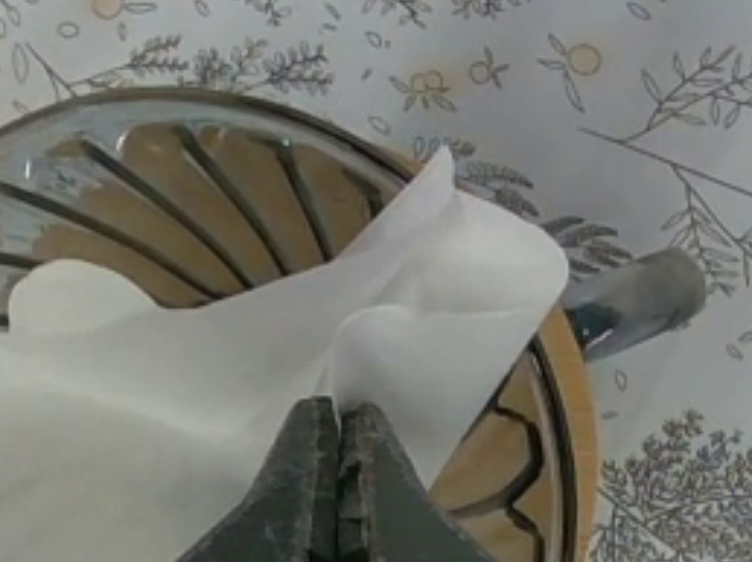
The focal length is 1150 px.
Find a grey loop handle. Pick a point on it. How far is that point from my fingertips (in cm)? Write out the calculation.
Where the fingertips would meet: at (337, 433), depth: about 14.9 cm
Grey loop handle: at (622, 307), depth: about 21.9 cm
Forward = object depth - fingertip depth = 21.9 - 14.9 = 7.0 cm
Right of the fingertips: about 5.4 cm
Down from the fingertips: about -1.6 cm
Distance = sqrt(forward^2 + right^2 + down^2) = sqrt(7.0^2 + 5.4^2 + (-1.6)^2) = 9.0 cm
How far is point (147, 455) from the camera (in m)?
0.158
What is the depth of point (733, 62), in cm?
29.9
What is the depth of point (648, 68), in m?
0.302
